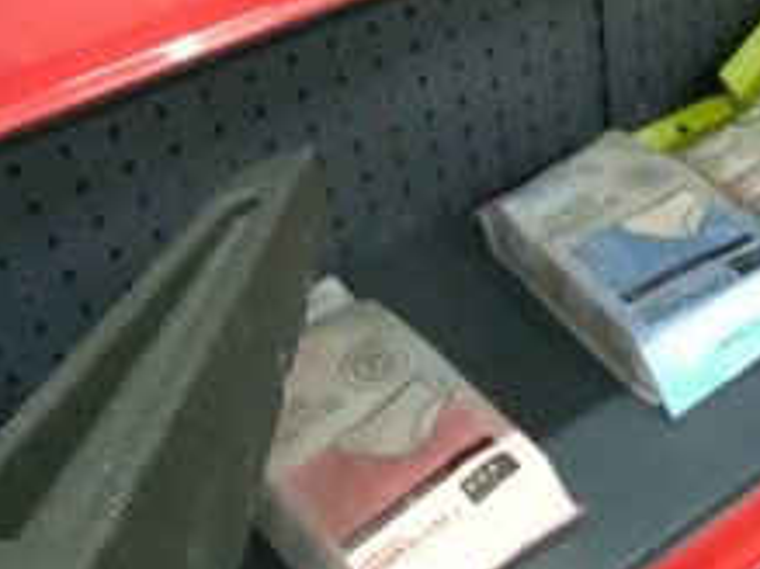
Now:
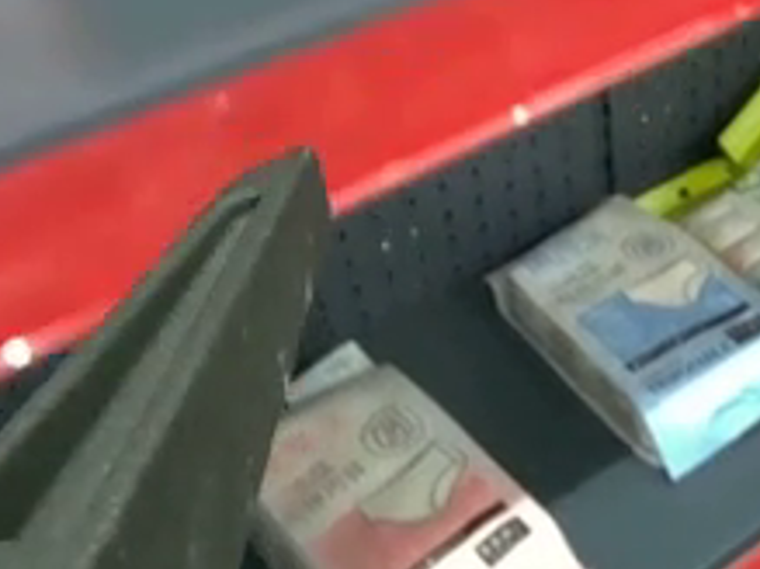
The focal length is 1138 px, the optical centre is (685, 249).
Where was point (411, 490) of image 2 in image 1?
[392, 424]
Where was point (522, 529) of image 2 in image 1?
[510, 464]
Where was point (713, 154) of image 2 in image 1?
[714, 90]
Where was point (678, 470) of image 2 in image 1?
[677, 407]
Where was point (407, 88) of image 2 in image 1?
out of view
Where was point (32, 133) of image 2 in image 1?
out of view
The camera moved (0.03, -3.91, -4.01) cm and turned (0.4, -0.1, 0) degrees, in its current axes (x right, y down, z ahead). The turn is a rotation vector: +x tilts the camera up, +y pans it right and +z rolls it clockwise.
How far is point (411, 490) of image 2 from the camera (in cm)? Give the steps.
Match in image 1: (392, 424)
Lens distortion: small
With the camera's turn undone = (392, 424) rotated by (-0.4, 0.1, 0) degrees = (394, 432)
Parallax in y = 432 − 490 = -58 px
Pixels from centre = 432 − 249 = 183 px
Depth = (focal length × move down − pixels from centre × move ahead) ÷ parallax = (1138 × (-3.91) − 183 × (-4.01)) ÷ (-58) = (-4449.58 − (-733.83)) ÷ (-58) = -3715.75 ÷ (-58) = 64.1 cm
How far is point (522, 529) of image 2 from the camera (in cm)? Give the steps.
Match in image 1: (510, 464)
Lens distortion: small
With the camera's turn undone = (510, 464) rotated by (-0.4, 0.1, 0) degrees = (512, 472)
Parallax in y = 472 − 529 = -57 px
Pixels from centre = 472 − 249 = 223 px
Depth = (focal length × move down − pixels from centre × move ahead) ÷ parallax = (1138 × (-3.91) − 223 × (-4.01)) ÷ (-57) = (-4449.58 − (-894.23)) ÷ (-57) = -3555.35 ÷ (-57) = 62.4 cm
